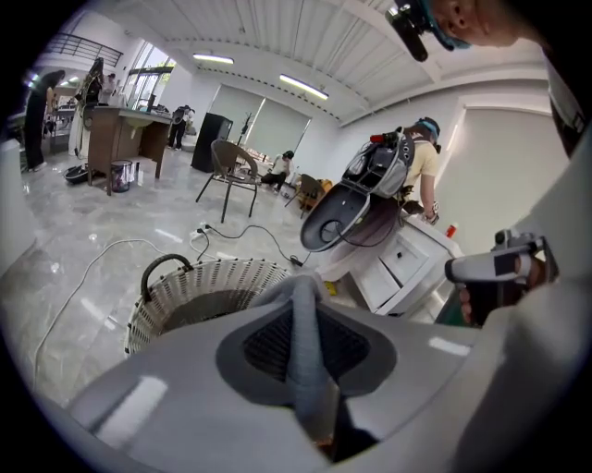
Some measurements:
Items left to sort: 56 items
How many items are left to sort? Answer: 56 items
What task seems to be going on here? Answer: People wearing head-mounted gear and backpacks seem to be recording handheld-gripper work around the furniture in a large room.
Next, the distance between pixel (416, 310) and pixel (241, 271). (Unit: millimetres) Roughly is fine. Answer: roughly 1129 mm
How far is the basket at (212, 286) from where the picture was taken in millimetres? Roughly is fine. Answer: roughly 345 mm
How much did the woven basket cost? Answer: The photo can't show what the basket cost.
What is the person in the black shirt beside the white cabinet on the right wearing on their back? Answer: The person beside the white cabinet is wearing a yellow or cream shirt, not a black one, and has a grey and black backpack on.
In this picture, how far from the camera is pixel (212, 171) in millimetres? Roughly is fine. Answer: roughly 2188 mm
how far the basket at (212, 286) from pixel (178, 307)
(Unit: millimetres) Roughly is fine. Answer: roughly 108 mm
